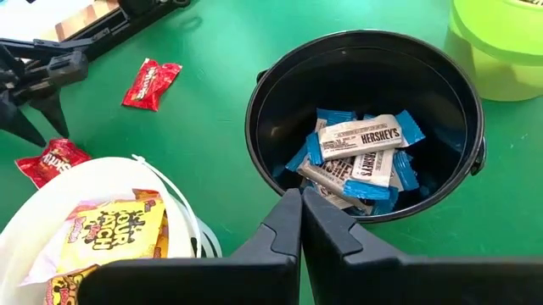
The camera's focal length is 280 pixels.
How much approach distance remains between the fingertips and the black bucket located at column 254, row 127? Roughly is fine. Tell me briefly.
About 10 centimeters.

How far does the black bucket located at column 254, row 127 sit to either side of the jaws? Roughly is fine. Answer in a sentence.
I'd say 3 centimeters to the left.

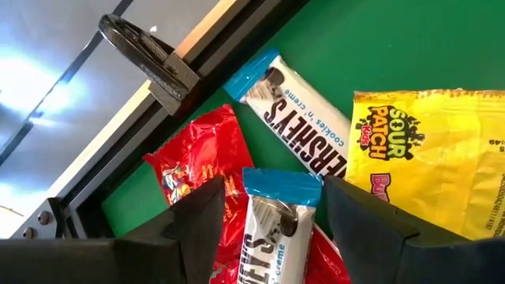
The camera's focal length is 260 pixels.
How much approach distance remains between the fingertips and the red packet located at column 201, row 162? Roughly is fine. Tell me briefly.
About 3 centimeters.

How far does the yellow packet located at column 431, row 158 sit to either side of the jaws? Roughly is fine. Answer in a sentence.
I'd say 6 centimeters to the right.

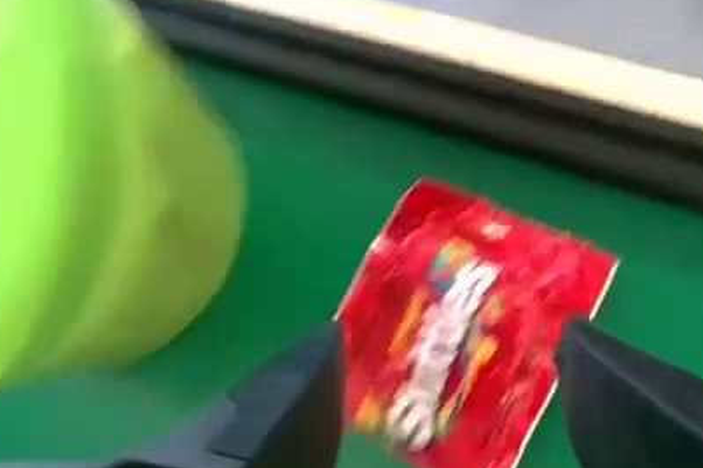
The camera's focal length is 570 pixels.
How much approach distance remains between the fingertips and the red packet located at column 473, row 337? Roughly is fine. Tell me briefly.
About 6 centimeters.

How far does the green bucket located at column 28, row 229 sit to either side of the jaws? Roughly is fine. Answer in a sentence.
I'd say 8 centimeters to the left.

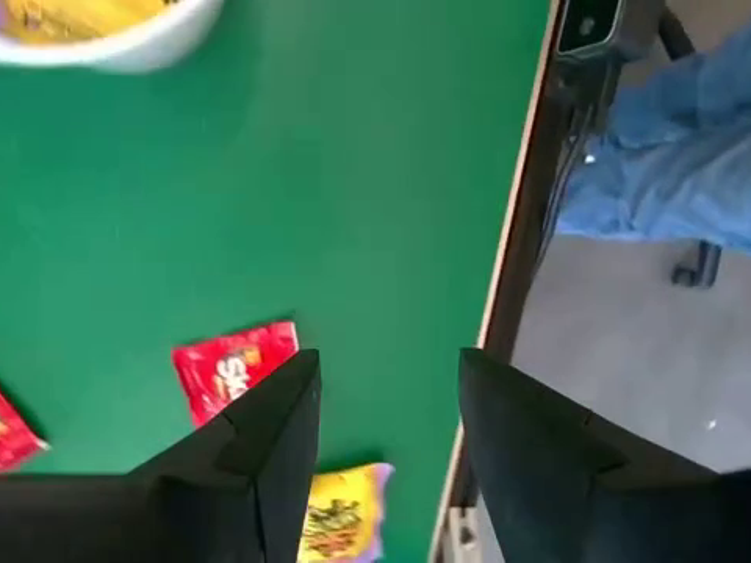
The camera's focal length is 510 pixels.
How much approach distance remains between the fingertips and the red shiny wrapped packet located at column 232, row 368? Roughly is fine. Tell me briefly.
About 16 centimeters.

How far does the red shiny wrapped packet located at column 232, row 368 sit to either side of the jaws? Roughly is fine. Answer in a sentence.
I'd say 8 centimeters to the left.

